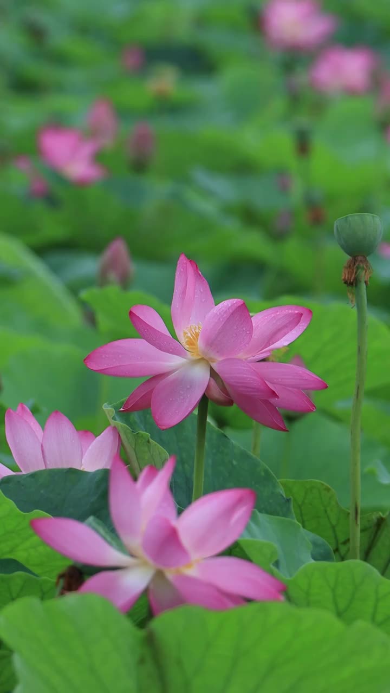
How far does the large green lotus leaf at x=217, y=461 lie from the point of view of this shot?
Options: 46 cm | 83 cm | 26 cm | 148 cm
148 cm
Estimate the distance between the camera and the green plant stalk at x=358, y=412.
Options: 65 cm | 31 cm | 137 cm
137 cm
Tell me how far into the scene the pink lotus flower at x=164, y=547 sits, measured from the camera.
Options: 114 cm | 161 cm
114 cm
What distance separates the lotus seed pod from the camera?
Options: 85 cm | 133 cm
133 cm
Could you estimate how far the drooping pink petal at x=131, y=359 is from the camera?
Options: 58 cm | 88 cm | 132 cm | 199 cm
132 cm
